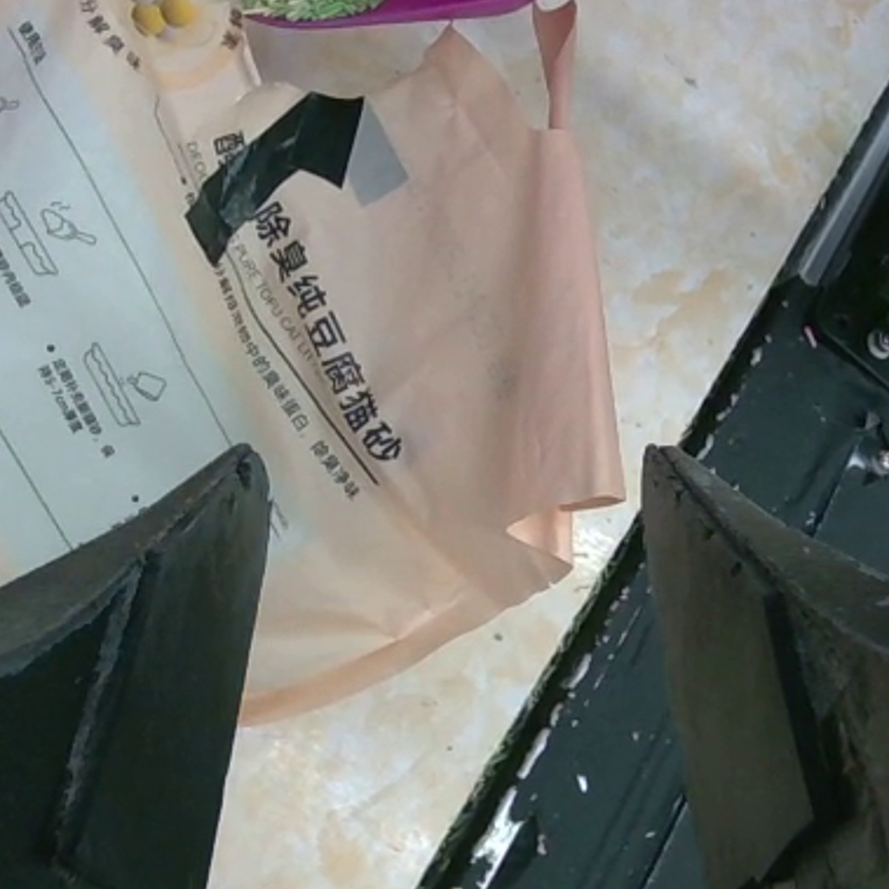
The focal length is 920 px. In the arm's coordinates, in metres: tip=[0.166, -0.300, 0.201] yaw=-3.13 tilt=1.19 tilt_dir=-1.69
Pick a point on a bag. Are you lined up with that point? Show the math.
Bag: at (24, 259)
Spot straight below the gripper: (325, 545)
Offset right in the image ≈ -0.086 m
Offset up in the image ≈ 0.065 m
Image right, in the arm's axes = (cos(yaw), sin(yaw)) = (cos(-3.13), sin(-3.13)) = (-1.000, -0.012)
Image up, in the arm's axes = (-sin(yaw), cos(yaw)) = (0.012, -1.000)
Move = offset right × image right + offset up × image up = -0.086 × (-1.000, -0.012) + 0.065 × (0.012, -1.000) = (0.087, -0.064) m
Target = tip + move = (0.166, -0.300) + (0.087, -0.064) = (0.253, -0.364) m
Distance to move = √(0.087² + (-0.064)²) = 0.108 m
Lined up (within 0.02 m)? 0.108 ≥ 0.02, so no
